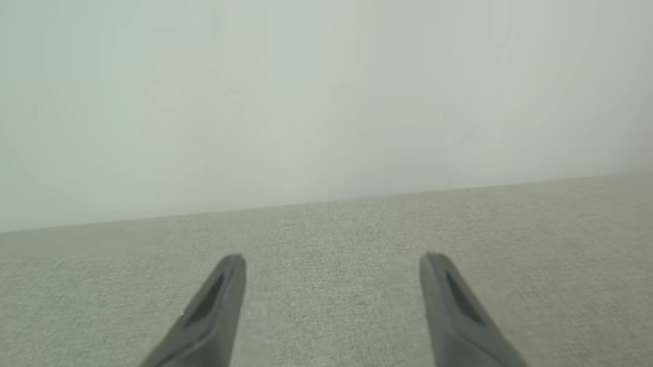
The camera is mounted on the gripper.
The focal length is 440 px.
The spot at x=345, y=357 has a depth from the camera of 0.195 metres.
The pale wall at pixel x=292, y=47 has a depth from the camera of 0.478 metres.
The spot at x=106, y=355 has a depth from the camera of 0.206 metres.
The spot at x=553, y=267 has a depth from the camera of 0.253 metres.
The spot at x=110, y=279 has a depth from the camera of 0.271 metres.
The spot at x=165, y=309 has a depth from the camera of 0.235 metres.
